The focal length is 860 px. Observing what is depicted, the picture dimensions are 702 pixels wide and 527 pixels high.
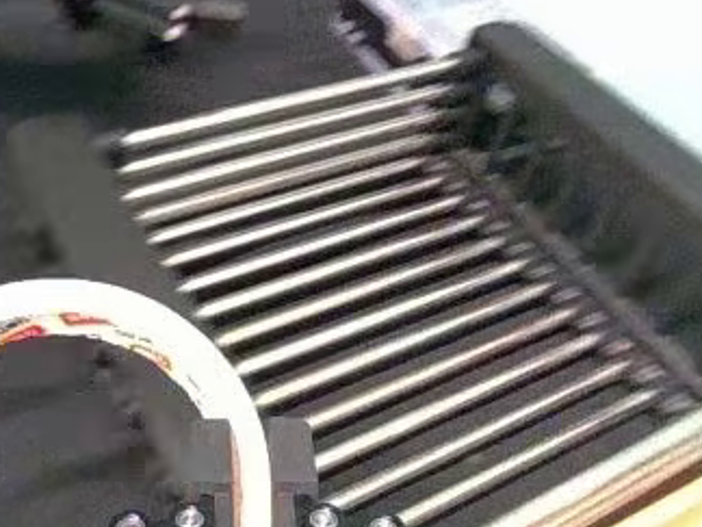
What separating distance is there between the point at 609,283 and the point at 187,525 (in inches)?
12.08

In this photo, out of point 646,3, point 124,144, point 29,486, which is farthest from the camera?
point 646,3

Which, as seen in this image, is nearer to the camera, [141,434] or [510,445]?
[141,434]

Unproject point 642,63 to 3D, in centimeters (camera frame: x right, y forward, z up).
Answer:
(16.1, 49.7, 11.3)

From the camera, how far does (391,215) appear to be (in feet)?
1.403

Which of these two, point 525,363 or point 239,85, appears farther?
point 239,85

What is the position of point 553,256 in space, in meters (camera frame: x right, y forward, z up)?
(0.096, 0.433, 0.004)

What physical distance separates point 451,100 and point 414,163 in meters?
0.039

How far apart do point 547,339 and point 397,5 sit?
0.745 ft

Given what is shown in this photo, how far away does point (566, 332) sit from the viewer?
413 mm

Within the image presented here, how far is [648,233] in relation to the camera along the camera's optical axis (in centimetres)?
39.4

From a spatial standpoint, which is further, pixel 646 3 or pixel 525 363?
pixel 646 3

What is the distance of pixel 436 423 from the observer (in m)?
0.360

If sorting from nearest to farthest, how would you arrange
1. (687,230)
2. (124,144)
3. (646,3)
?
(124,144) → (687,230) → (646,3)

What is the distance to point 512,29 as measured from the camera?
17.00 inches

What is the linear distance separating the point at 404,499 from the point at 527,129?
7.76 inches

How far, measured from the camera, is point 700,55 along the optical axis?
467 millimetres

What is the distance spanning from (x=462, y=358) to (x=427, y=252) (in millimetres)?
68

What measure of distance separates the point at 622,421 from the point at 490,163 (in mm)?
149

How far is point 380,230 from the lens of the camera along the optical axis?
42.3cm

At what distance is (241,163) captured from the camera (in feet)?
1.266

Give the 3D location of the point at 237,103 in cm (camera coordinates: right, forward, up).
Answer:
(-6.7, 49.1, 9.4)

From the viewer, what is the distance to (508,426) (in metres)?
0.363
